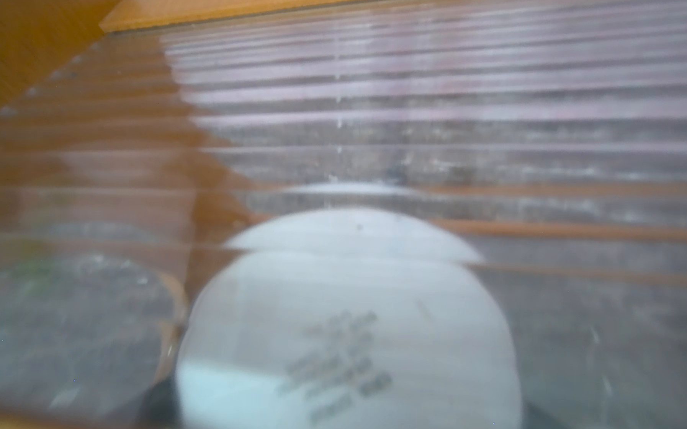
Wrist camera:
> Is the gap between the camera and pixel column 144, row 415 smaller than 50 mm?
No.
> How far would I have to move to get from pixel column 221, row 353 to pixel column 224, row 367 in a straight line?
Approx. 6 mm.
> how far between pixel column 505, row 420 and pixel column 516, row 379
Approx. 16 mm.
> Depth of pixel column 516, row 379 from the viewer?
Approx. 86 mm.
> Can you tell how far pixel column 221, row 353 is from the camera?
Approx. 96 mm.
